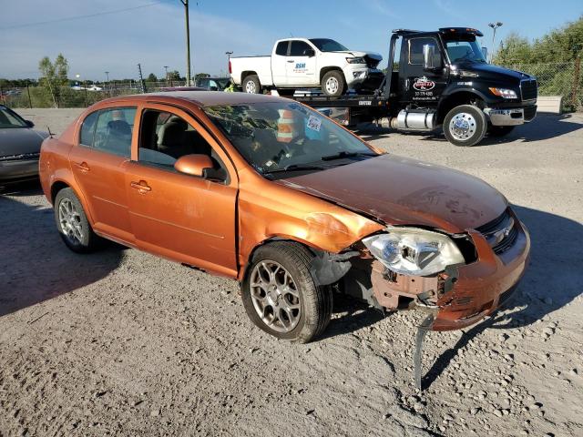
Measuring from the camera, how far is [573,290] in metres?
3.88

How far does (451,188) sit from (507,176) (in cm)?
547

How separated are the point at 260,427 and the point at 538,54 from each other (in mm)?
30003

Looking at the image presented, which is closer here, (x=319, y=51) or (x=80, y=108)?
(x=319, y=51)

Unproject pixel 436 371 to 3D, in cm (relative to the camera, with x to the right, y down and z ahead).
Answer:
(90, 95, 293)

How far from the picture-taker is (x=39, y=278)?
14.8ft

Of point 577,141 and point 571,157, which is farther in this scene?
point 577,141

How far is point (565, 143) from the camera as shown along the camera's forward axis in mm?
11477

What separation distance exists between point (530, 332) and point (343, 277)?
140 centimetres

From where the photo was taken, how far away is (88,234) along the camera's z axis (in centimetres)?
482

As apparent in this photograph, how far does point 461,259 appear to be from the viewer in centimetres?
273

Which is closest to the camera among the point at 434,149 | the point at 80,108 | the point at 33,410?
the point at 33,410

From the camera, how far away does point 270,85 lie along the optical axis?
1620cm

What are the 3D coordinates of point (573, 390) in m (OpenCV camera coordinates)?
(1.63, 0.99, 2.72)

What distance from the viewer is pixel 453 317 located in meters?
2.72

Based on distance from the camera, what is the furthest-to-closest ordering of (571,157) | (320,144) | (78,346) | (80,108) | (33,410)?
(80,108) > (571,157) > (320,144) > (78,346) > (33,410)

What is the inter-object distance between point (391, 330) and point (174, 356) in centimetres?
153

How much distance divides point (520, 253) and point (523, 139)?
10571mm

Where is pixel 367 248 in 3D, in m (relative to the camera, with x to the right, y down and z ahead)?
(0.46, 0.18, 2.83)

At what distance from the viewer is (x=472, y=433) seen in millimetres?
2412

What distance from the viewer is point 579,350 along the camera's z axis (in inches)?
122

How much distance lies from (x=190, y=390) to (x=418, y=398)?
1331 mm

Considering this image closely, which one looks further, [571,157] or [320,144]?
[571,157]
